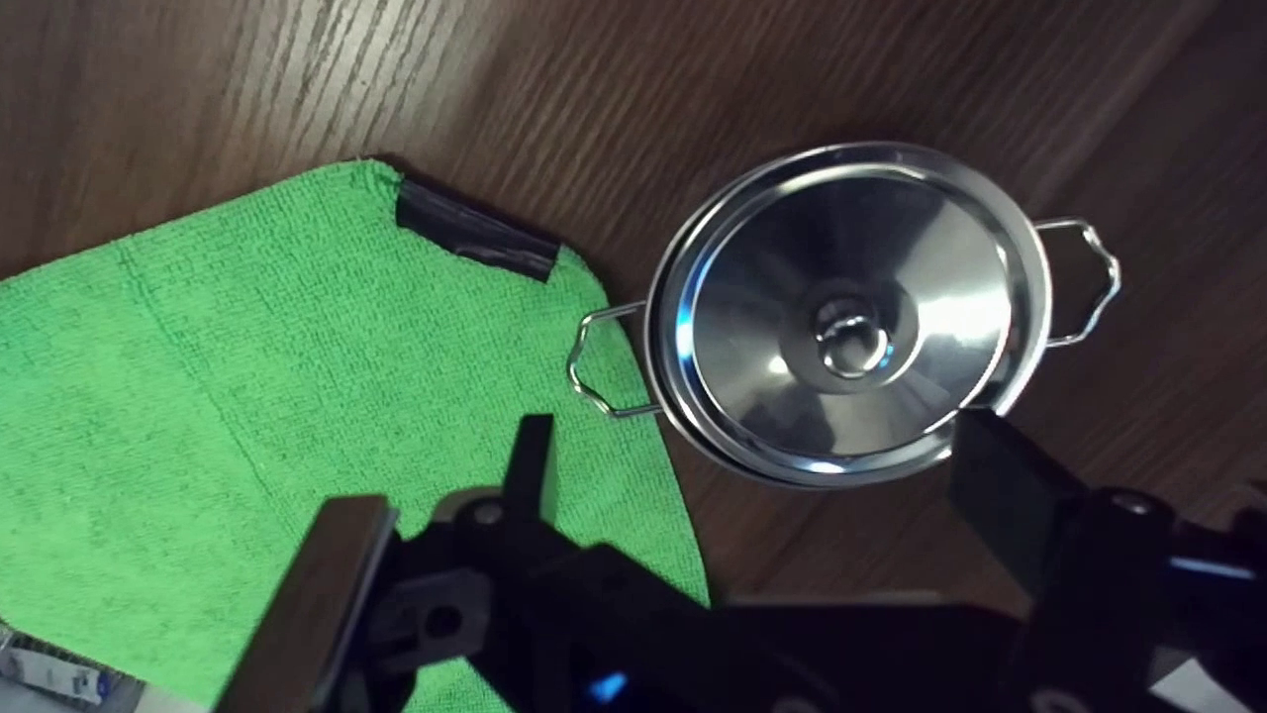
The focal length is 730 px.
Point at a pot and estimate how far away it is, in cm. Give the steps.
Pixel: (846, 305)
Edges: (702, 451), (989, 181)
Size in the image = √((989 - 702)² + (451 - 181)²) = 394 px
Actual size ≈ 10.5 cm
Distance from the camera = focal length × actual size / size in the image = 730 × 10.5 / 394 = 19.5 cm
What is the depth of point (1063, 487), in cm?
11.8
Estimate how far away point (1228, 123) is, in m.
0.189
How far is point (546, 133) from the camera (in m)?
0.207
